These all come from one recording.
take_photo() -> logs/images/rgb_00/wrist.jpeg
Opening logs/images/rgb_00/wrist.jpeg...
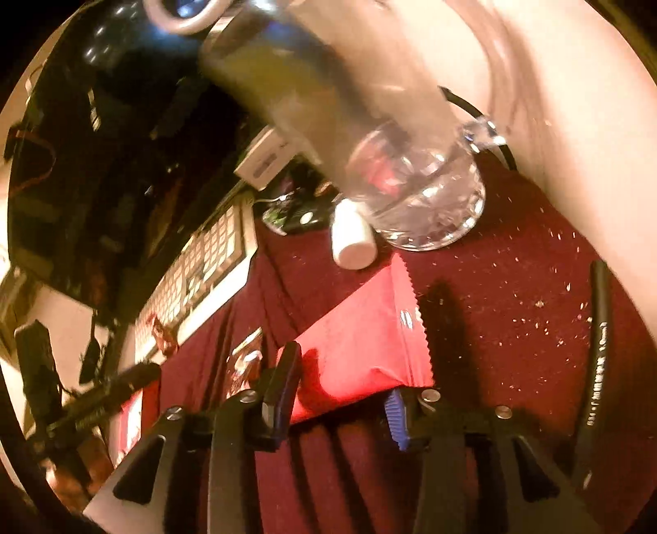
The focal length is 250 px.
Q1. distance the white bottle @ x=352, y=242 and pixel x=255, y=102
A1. 9.4 cm

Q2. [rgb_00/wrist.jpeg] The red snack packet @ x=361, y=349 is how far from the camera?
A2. 9.9 cm

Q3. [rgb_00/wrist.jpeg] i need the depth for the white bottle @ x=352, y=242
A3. 14.7 cm

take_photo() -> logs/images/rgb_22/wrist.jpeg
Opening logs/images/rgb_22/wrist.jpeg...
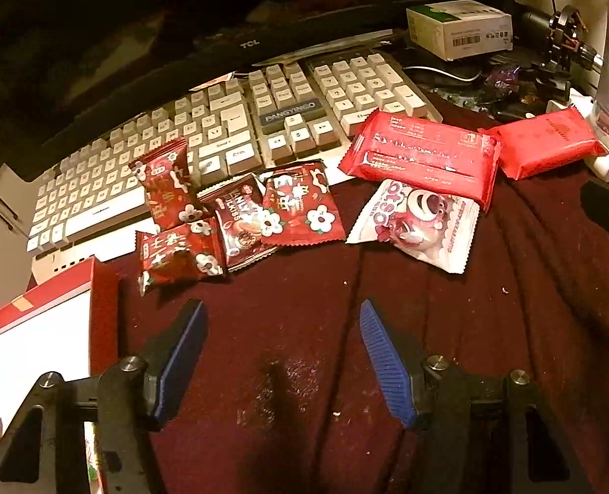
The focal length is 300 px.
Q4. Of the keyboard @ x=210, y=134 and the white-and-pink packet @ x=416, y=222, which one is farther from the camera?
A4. The keyboard

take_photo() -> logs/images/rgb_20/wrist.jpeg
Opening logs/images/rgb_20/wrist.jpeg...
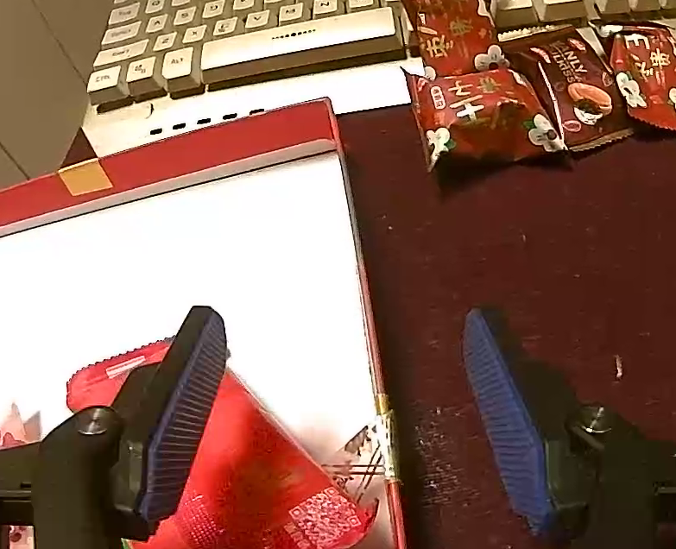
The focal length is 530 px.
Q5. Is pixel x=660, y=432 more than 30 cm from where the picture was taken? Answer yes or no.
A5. No

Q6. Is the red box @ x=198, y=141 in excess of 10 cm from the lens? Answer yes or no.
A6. Yes

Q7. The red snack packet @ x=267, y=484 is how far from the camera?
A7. 12.2 cm

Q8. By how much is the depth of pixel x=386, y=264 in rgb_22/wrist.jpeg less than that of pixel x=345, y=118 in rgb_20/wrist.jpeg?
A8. 7.2 cm

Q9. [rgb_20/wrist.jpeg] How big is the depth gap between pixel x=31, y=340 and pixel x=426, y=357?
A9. 3.8 cm

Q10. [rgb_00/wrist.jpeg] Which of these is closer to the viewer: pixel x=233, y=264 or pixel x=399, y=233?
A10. Pixel x=399, y=233

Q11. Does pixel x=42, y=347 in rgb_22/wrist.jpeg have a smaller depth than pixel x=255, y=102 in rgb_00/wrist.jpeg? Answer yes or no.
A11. No

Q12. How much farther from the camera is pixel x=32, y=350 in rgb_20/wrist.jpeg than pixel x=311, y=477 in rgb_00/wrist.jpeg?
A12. 9.6 cm

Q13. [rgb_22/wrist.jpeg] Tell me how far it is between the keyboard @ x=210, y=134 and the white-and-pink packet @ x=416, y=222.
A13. 18.3 cm

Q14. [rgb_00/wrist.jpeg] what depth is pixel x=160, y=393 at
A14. 31.2 cm

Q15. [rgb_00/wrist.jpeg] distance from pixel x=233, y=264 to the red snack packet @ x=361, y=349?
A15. 23.2 cm

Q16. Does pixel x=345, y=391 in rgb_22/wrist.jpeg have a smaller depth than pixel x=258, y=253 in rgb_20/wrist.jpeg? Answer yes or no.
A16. Yes

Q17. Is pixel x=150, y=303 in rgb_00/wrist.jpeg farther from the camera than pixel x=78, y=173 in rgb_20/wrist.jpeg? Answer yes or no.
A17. Yes

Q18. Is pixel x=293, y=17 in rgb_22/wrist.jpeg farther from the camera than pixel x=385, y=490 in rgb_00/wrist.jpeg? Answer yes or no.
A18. Yes

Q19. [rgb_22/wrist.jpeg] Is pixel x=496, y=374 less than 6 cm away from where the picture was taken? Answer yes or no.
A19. No

